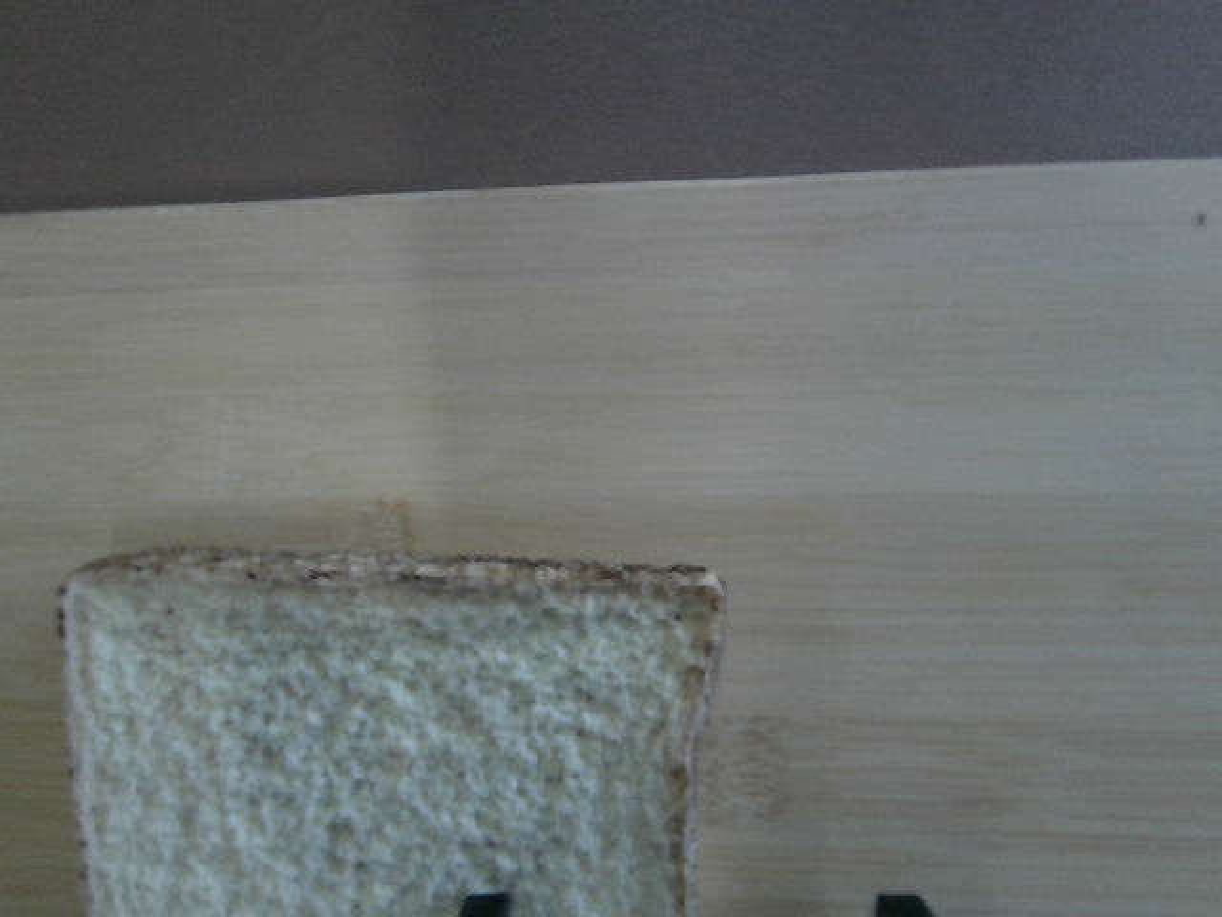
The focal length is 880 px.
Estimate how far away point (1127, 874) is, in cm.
15.1
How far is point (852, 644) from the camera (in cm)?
15.3
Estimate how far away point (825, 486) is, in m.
0.152
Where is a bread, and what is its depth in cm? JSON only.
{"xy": [325, 734], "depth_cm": 15.1}
